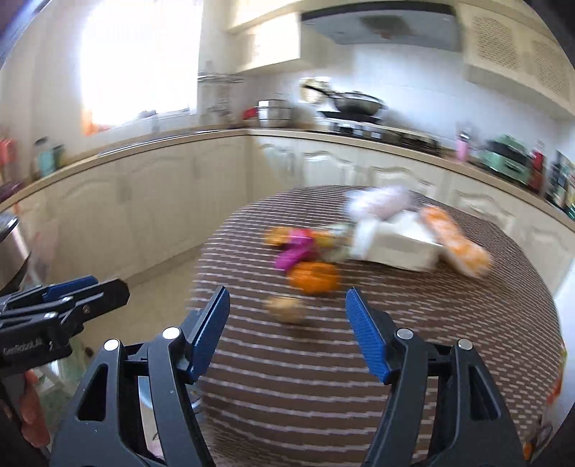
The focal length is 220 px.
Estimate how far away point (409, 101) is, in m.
1.052
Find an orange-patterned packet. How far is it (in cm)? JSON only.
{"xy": [456, 241], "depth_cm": 20.7}
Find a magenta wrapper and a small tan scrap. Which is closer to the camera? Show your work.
Magenta wrapper: at (304, 247), depth: about 21.7 cm
Small tan scrap: at (287, 309), depth: about 16.0 cm
Depths: 16.0 < 21.7
Answer: small tan scrap
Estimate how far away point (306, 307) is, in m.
0.176
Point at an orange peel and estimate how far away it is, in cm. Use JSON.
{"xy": [314, 275], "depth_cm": 19.2}
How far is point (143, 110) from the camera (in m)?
1.100
